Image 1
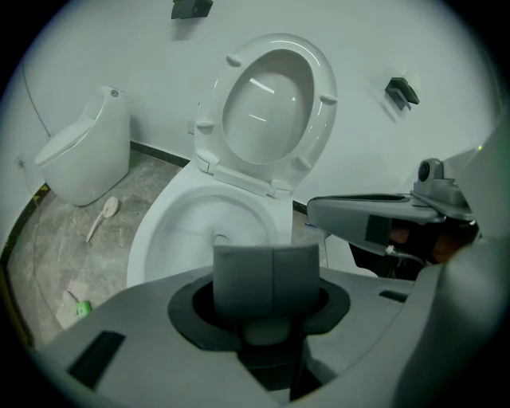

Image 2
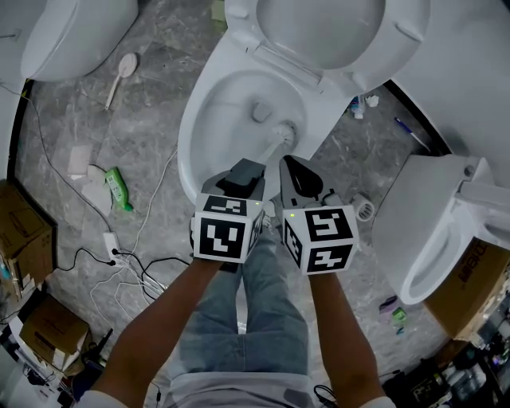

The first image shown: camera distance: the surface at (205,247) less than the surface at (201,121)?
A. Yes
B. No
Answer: B.
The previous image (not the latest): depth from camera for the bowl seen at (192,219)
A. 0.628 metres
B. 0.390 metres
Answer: B.
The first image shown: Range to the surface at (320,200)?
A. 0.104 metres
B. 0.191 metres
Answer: A.
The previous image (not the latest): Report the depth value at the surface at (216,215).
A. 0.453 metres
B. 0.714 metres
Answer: A.
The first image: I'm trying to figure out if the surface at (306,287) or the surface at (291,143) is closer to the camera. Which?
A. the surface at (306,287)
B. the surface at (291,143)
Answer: A.
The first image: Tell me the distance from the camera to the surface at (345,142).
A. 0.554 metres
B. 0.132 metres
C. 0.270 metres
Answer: A.
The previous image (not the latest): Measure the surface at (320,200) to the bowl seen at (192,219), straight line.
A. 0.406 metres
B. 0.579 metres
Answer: A.
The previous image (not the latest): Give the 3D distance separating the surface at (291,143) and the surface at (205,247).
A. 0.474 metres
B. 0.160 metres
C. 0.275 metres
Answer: A.
